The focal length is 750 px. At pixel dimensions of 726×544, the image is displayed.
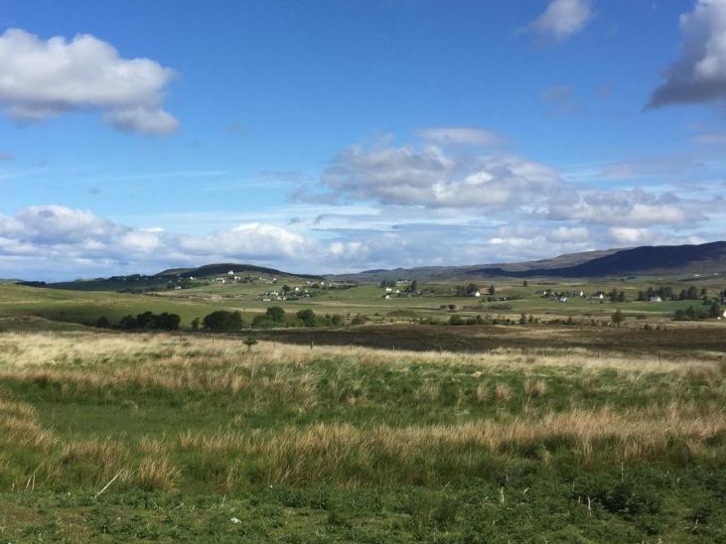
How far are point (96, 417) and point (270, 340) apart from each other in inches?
1601

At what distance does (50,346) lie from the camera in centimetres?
3849

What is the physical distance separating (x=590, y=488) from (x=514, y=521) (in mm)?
2021

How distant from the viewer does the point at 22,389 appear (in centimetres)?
2248

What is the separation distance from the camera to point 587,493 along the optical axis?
11.1 meters

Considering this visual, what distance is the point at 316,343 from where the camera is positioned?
5443cm

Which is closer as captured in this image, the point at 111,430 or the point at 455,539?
the point at 455,539

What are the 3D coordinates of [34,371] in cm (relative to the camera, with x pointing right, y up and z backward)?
(-1124, -342, -2545)

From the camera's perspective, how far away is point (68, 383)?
76.3 ft

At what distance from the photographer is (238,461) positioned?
12373 mm

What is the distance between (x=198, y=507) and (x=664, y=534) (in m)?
5.78

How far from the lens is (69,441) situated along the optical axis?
13.8 metres

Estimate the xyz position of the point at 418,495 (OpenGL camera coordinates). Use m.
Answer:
(0.76, -3.13, -11.01)

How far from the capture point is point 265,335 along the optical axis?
2871 inches

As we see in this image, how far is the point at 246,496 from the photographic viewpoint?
10932 millimetres

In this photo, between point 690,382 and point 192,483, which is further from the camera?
point 690,382

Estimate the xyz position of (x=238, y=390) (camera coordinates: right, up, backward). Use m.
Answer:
(-3.89, -3.67, -23.63)

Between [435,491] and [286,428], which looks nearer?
[435,491]

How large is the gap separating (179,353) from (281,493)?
25833 mm

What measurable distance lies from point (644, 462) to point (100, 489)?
28.1ft

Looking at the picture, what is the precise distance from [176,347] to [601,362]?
20.8 metres

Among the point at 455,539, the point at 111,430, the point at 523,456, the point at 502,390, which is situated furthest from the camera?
the point at 502,390

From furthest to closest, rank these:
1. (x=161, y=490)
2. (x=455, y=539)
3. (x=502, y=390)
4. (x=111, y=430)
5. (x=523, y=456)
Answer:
(x=502, y=390), (x=111, y=430), (x=523, y=456), (x=161, y=490), (x=455, y=539)
